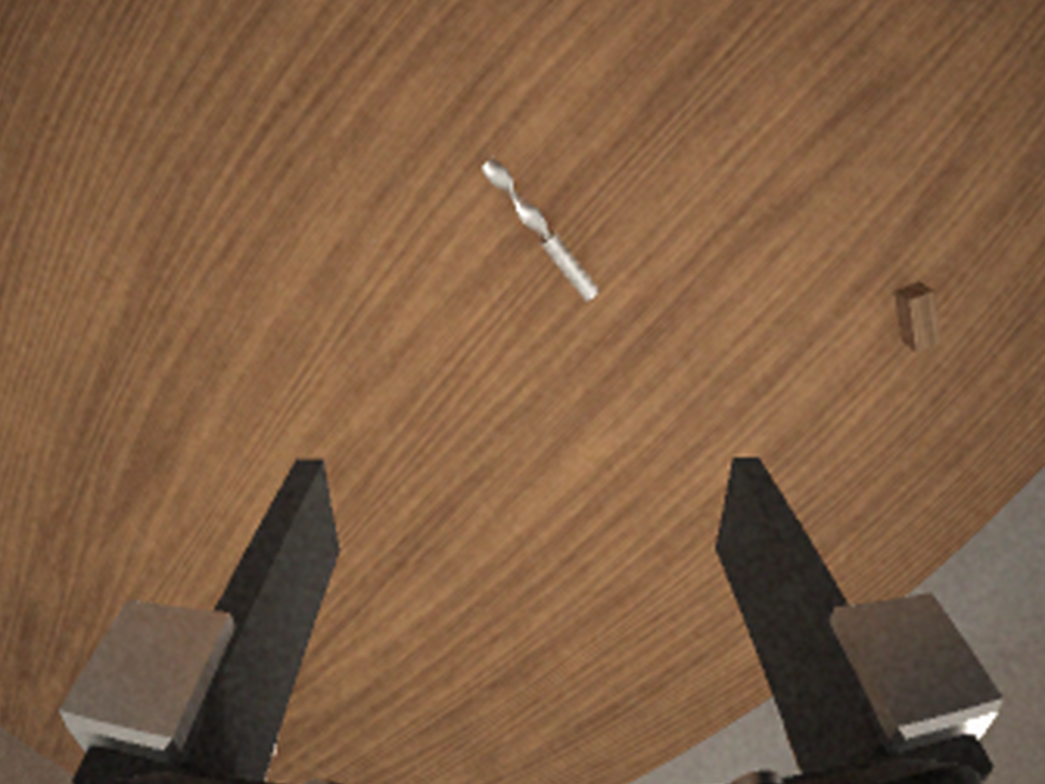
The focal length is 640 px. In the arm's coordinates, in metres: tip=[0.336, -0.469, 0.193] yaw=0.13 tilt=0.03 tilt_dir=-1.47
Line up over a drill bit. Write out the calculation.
Drill bit: at (542, 231)
Spot straight below the gripper: (521, 237)
Gap right in the picture ≈ 0.011 m
Gap up in the picture ≈ 0.005 m
Picture right, in the arm's axes = (cos(yaw), sin(yaw)) = (cos(0.13), sin(0.13)) = (0.992, 0.130)
Picture up, in the arm's axes = (-sin(yaw), cos(yaw)) = (-0.130, 0.992)
Move = gap right * picture right + gap up * picture up = 0.011 * (0.992, 0.130) + 0.005 * (-0.130, 0.992) = (0.010, 0.006) m
New position = tip + move = (0.336, -0.469) + (0.010, 0.006) = (0.346, -0.463) m
Distance to move = sqrt(0.010^2 + 0.006^2) = 0.012 m
Lined up already (within 0.02 m)? 0.012 < 0.02, so yes
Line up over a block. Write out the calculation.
Block: at (919, 315)
Spot straight below the gripper: (521, 237)
Gap right in the picture ≈ 0.220 m
Gap up in the picture ≈ -0.029 m
Picture right, in the arm's axes = (cos(yaw), sin(yaw)) = (cos(0.13), sin(0.13)) = (0.992, 0.130)
Picture up, in the arm's axes = (-sin(yaw), cos(yaw)) = (-0.130, 0.992)
Move = gap right * picture right + gap up * picture up = 0.220 * (0.992, 0.130) + (-0.029) * (-0.130, 0.992) = (0.222, 0.000) m
New position = tip + move = (0.336, -0.469) + (0.222, 0.000) = (0.558, -0.469) m
Distance to move = sqrt(0.222^2 + 0.000^2) = 0.222 m
Lined up already (within 0.02 m)? 0.222 >= 0.02, so no
